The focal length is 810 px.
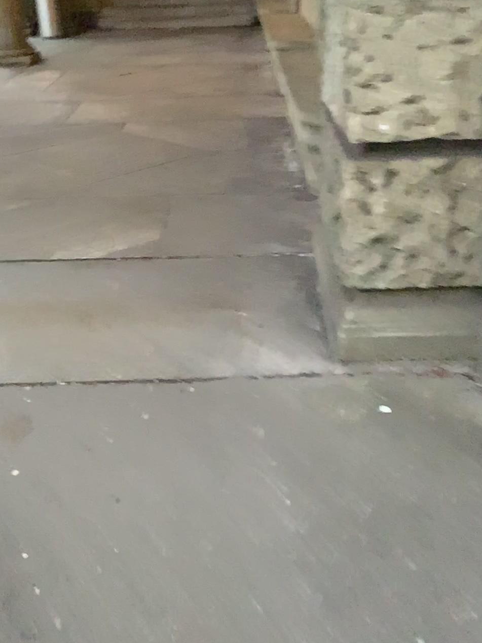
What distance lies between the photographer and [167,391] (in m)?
2.71

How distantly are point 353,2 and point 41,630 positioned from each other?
1854mm

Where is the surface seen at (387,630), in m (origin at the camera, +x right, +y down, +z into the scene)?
(0.32, 0.67, 1.83)

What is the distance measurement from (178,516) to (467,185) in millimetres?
1350

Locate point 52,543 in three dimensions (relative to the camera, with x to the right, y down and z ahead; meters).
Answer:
(-0.47, 0.56, 2.08)

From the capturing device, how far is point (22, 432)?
2.51 meters

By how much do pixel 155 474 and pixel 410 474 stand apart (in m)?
0.71

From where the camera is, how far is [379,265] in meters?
2.70

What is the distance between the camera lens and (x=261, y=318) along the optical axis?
3.16 m

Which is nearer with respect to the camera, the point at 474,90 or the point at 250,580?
the point at 250,580

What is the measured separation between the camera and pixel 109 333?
3.06 metres

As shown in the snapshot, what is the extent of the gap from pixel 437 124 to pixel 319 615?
4.80ft

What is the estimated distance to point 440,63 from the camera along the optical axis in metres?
2.37

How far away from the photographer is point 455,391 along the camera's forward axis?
2.66 meters

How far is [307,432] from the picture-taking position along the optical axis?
2.49m

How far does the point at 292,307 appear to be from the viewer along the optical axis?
10.6 feet

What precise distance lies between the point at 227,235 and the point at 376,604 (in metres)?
2.32

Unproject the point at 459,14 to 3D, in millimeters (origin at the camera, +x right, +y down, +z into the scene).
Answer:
(637, -893, 2290)

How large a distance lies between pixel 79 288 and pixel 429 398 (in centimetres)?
156
